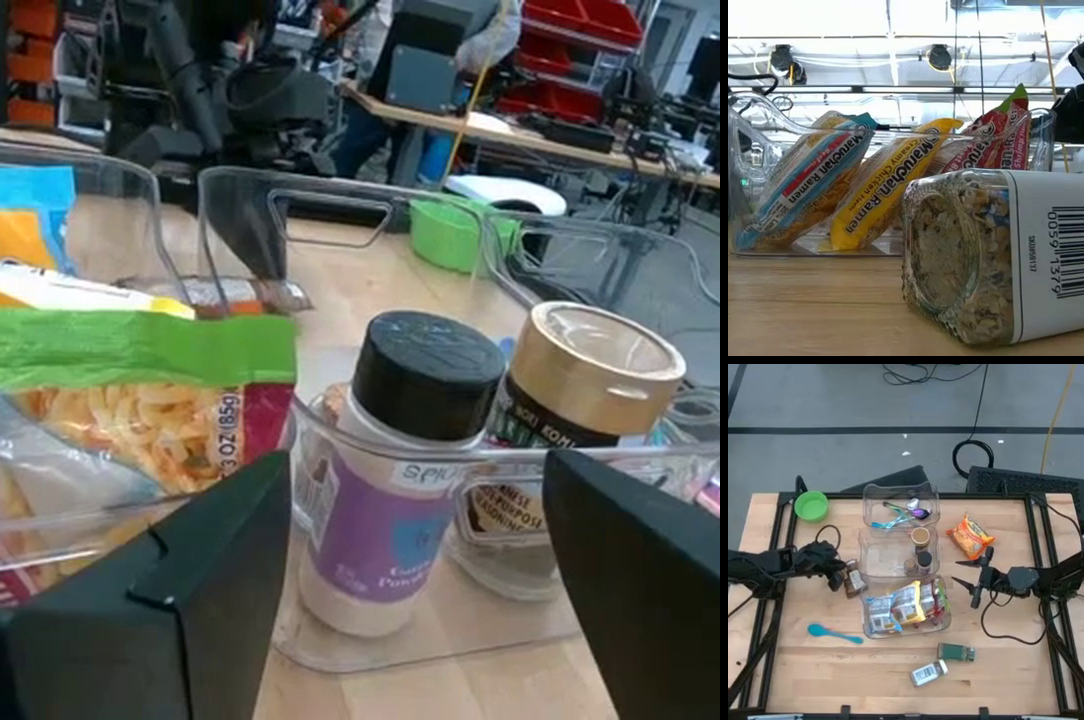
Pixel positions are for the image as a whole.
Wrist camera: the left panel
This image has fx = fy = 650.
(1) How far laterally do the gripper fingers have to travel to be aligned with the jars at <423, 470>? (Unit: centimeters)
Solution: Right: 1.0 cm
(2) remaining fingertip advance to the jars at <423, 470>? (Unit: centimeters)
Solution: 7.4 cm
